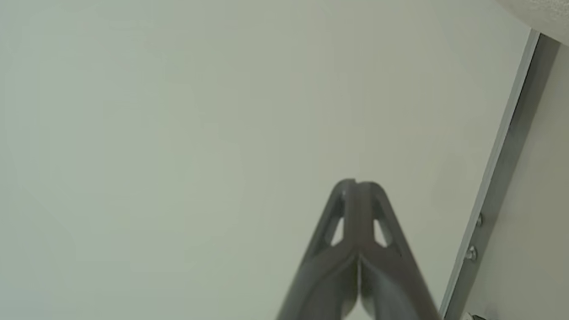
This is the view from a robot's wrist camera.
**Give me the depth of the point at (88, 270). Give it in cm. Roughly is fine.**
approximately 99 cm

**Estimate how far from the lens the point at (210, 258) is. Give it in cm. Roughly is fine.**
approximately 97 cm

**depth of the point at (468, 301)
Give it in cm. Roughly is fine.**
approximately 103 cm

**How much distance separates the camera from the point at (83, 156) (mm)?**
approximately 850 mm

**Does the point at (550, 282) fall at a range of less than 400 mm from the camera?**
no

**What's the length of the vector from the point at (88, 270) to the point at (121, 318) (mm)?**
approximately 159 mm

